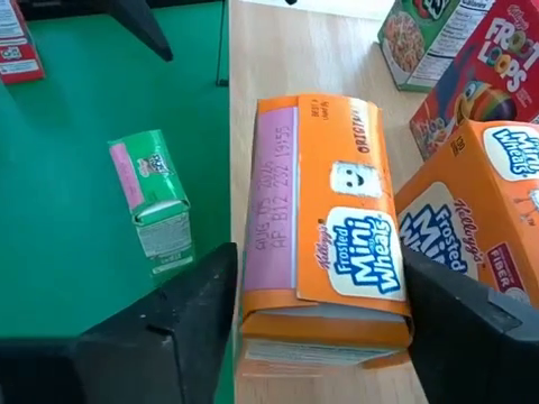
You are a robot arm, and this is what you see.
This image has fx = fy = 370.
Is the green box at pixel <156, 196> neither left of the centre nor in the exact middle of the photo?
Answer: no
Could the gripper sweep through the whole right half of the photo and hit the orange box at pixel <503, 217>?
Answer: yes
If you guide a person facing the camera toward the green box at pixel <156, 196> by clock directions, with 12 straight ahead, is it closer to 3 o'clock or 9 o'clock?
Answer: 3 o'clock
